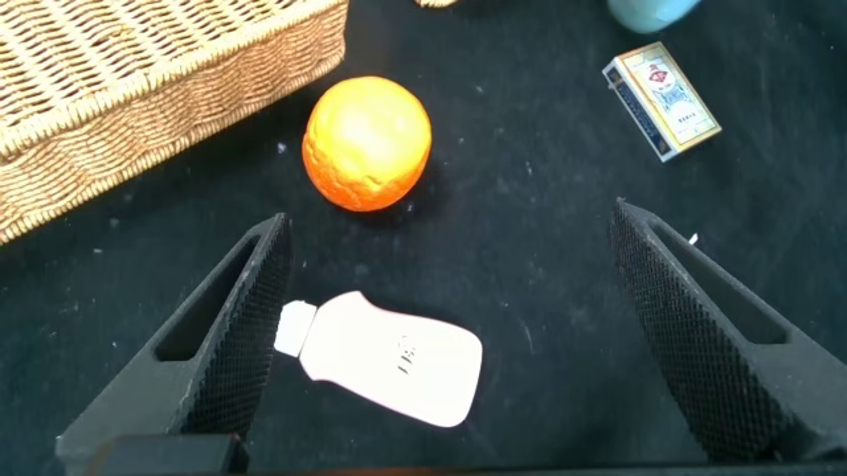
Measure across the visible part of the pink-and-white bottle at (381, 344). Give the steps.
Physical span ≈ 4.6 cm
Endpoints: (363, 397), (393, 312)
Span in pixels = √((393 - 363)² + (397 - 312)²) = 90 px
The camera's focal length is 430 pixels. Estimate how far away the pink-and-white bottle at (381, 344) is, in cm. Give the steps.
Depth = focal length × physical span / span in pixels = 430 × 4.6 / 90 = 22.0 cm
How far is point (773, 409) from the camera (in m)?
0.066
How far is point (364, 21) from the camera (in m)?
0.324
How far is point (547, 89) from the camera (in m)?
0.352
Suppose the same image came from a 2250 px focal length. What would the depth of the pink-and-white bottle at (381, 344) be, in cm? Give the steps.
Depth = focal length × physical span / span in pixels = 2250 × 4.6 / 90 = 115.0 cm
